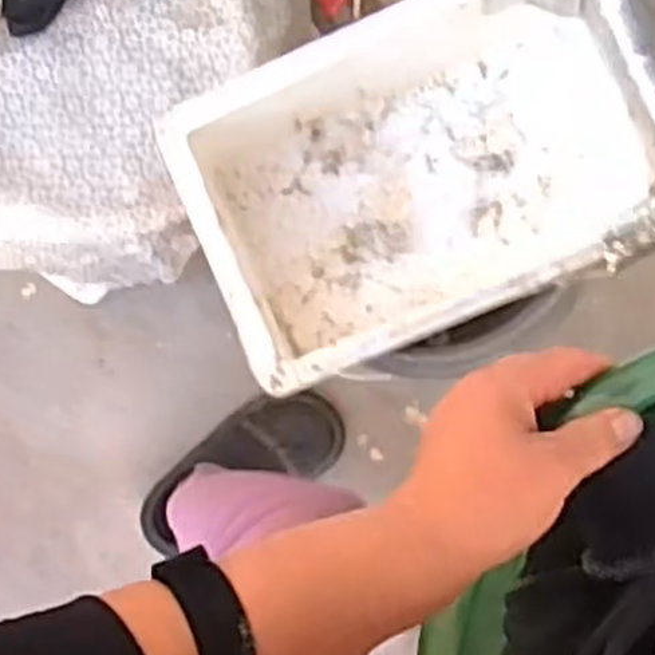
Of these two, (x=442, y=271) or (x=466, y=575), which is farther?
(x=442, y=271)

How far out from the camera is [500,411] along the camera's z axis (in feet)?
1.37

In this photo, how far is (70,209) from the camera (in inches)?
41.74

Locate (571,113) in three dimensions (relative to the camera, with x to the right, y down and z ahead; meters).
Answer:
(0.196, -0.175, 0.836)

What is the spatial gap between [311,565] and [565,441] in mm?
119

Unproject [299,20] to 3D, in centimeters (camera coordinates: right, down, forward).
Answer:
(-3.3, -34.5, 113.2)

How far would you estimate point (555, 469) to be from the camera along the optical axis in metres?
0.41

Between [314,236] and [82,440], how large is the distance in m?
0.58

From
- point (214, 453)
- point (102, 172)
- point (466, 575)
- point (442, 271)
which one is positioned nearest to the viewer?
point (466, 575)

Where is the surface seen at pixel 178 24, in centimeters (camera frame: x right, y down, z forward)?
(-16.1, -32.6, 107.3)

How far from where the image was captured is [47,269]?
44.93 inches

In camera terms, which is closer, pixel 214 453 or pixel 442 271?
pixel 442 271

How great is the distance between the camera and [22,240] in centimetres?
108.3

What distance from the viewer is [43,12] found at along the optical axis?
42.48 inches

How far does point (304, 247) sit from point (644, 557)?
0.43 meters

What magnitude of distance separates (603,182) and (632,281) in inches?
15.86

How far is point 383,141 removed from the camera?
33.24 inches

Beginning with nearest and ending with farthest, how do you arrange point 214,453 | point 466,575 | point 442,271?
point 466,575 < point 442,271 < point 214,453

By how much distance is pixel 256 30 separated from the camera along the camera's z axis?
1.05 metres

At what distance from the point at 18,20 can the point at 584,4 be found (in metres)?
0.64

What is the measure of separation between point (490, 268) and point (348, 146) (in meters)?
0.15

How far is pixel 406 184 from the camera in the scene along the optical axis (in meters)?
0.84
